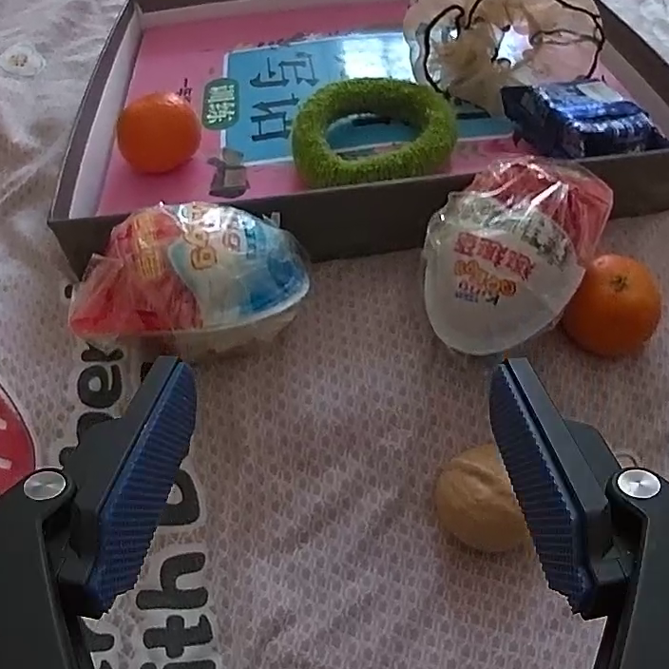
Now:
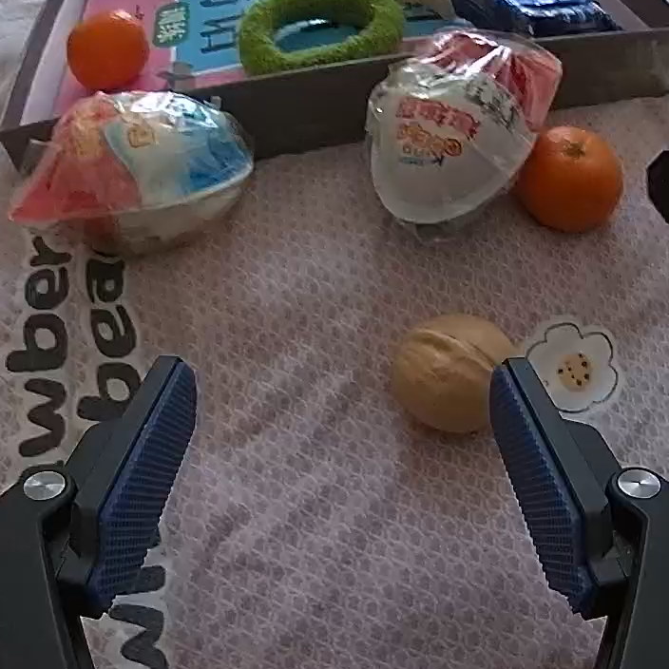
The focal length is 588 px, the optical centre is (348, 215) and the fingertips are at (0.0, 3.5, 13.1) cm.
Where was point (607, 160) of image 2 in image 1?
[648, 291]
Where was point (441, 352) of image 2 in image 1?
[484, 484]
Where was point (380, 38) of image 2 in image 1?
[434, 148]
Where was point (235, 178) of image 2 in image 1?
[292, 300]
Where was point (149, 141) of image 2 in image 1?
[212, 263]
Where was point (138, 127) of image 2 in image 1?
[200, 249]
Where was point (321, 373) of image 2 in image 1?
[367, 489]
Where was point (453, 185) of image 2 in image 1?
[504, 320]
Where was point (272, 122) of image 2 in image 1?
[326, 232]
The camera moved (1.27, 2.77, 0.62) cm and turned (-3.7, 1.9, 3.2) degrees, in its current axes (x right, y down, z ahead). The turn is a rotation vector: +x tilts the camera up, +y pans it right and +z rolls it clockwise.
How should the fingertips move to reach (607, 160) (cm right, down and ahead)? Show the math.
In image 1: (648, 291)
Lens distortion: too large to triangulate
Estimated depth ~ 18.5 cm
Right of the camera ~ 8.8 cm
Down from the camera ~ -1.9 cm
From the fingertips = (right, down, depth) - fingertips = (8.8, -1.9, 18.5) - (0.0, 3.5, 13.1) = (8.8, -5.4, 5.4) cm
Between the fingers? no
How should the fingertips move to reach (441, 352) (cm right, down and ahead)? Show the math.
In image 1: (484, 484)
Lens distortion: too large to triangulate
Estimated depth ~ 14.7 cm
Right of the camera = (x - centre x) * depth / focal length = (441 - 348) * 14.7 / 588 = 2.3 cm
Down from the camera = (y - centre y) * depth / focal length = (352 - 215) * 14.7 / 588 = 3.4 cm
From the fingertips = (right, down, depth) - fingertips = (2.3, 3.4, 14.7) - (0.0, 3.5, 13.1) = (2.3, -0.1, 1.6) cm
Between the fingers? no
